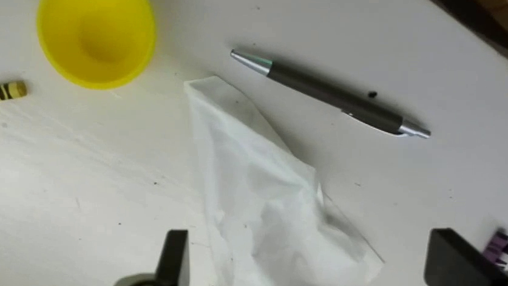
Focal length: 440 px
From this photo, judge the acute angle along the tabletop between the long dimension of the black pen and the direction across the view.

25 deg

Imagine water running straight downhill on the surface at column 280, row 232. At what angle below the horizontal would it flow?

3 deg

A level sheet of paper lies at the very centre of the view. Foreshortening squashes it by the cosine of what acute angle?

12 deg

